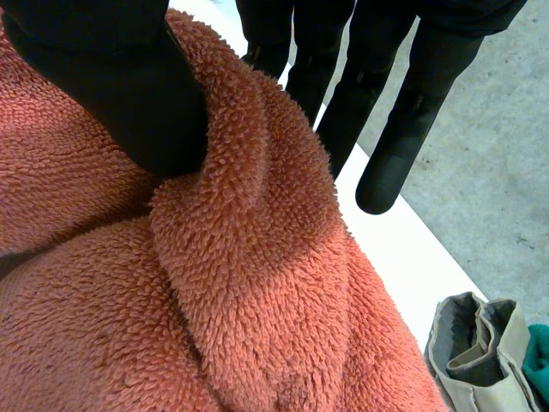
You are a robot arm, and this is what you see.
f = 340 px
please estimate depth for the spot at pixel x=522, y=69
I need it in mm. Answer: 538 mm
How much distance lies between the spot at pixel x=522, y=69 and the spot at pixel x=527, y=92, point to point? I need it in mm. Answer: 37 mm
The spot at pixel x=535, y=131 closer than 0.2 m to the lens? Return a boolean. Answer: False
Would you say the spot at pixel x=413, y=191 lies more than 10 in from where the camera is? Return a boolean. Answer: True
